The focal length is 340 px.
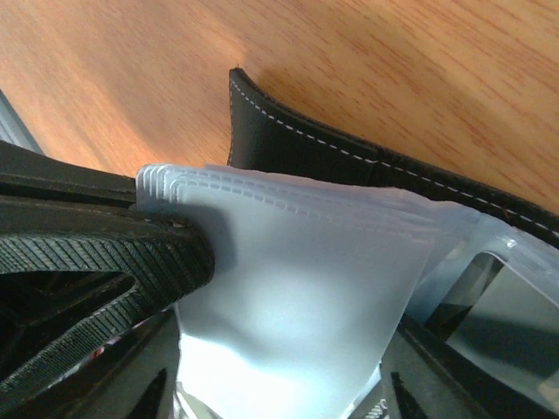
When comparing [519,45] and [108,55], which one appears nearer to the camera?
[519,45]

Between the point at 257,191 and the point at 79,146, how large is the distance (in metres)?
0.219

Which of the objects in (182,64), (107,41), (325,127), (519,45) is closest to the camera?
(519,45)

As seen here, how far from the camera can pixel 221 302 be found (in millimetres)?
92

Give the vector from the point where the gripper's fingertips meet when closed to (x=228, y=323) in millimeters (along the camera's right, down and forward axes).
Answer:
(-14, -1, 0)

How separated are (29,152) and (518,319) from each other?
117mm

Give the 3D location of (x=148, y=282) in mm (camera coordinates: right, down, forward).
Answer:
(-26, 15, 70)

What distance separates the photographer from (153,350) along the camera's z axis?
8.4cm

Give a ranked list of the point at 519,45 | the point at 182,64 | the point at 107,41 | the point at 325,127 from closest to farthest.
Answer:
the point at 519,45 → the point at 325,127 → the point at 182,64 → the point at 107,41

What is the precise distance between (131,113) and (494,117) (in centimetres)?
15.8

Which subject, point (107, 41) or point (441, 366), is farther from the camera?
point (107, 41)

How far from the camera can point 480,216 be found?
0.071 metres

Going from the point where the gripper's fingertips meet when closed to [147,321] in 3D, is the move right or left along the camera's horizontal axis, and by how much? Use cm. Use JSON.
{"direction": "left", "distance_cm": 3.4}

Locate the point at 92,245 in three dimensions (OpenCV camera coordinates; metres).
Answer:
(-0.034, 0.007, 0.062)

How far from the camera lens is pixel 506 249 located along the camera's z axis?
0.071 meters

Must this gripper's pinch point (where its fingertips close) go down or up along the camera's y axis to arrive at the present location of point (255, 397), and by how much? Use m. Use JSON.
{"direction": "down", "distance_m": 0.029}

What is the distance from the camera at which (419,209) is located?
0.069 m

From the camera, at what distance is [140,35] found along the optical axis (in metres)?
0.145

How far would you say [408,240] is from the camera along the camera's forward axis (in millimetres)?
69

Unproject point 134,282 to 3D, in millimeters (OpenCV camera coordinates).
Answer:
(-30, 16, 71)

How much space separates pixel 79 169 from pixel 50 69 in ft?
0.695

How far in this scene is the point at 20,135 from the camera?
0.349 m

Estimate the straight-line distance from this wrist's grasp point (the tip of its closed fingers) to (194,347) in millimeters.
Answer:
31

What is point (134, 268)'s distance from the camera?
67 millimetres

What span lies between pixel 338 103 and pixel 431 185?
0.105ft

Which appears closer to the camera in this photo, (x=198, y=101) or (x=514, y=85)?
(x=514, y=85)
